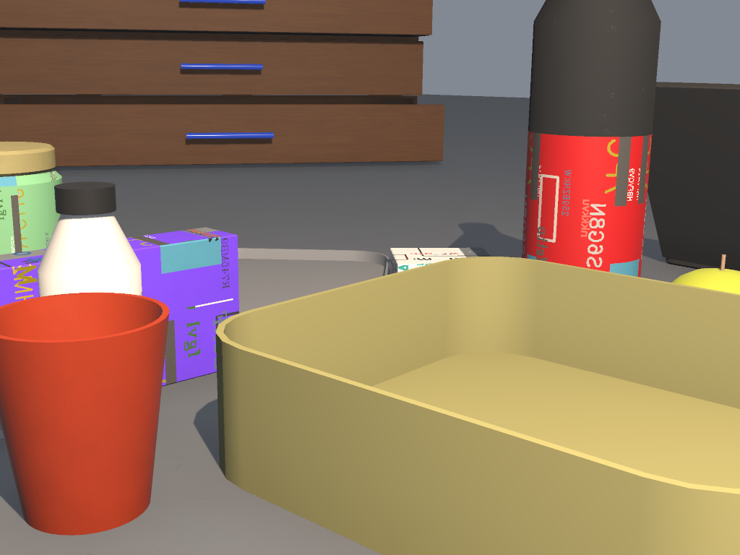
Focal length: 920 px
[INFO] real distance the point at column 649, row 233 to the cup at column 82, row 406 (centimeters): 88.6
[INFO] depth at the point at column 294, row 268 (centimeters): 90.9
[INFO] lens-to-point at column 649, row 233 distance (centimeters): 113.1
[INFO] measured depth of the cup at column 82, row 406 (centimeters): 38.4
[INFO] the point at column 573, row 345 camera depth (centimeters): 62.2
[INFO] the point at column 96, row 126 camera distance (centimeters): 166.3
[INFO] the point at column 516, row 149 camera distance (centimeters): 217.3
